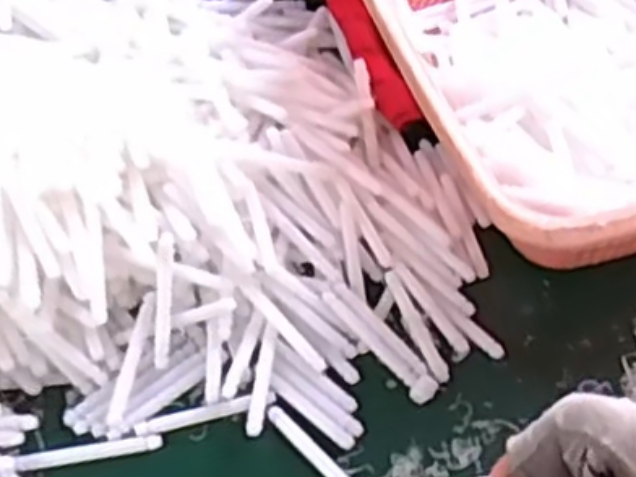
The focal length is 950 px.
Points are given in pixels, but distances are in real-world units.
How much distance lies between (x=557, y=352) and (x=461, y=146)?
0.104m

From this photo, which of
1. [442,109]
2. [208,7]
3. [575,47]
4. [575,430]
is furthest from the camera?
[208,7]

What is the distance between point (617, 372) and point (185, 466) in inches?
7.44

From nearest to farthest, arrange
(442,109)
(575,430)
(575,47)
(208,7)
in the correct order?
(575,430) → (442,109) → (575,47) → (208,7)

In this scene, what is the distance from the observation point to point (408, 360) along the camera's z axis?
429mm

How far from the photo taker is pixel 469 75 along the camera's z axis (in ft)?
1.563

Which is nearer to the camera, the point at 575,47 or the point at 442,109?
the point at 442,109

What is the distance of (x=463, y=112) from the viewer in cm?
45.9

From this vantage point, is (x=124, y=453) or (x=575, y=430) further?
(x=124, y=453)

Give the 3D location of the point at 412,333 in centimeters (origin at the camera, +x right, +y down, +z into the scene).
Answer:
(4.4, 4.3, 43.6)

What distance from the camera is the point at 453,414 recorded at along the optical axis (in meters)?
0.415

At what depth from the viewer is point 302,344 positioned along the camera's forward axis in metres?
0.439

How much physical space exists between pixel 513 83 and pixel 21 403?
26.6 centimetres

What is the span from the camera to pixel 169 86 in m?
0.498

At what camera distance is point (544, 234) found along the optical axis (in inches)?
14.85

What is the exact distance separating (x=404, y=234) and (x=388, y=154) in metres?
0.052

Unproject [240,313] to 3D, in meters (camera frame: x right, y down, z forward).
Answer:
(-0.032, 0.034, 0.447)

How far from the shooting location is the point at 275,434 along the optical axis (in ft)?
1.383

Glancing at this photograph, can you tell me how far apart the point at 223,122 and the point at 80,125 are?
0.064 metres

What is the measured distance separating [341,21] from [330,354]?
0.193m

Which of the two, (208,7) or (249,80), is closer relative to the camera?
(249,80)

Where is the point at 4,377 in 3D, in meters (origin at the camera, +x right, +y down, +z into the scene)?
(-0.127, 0.058, 0.439)

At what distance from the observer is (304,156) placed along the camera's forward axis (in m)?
0.476
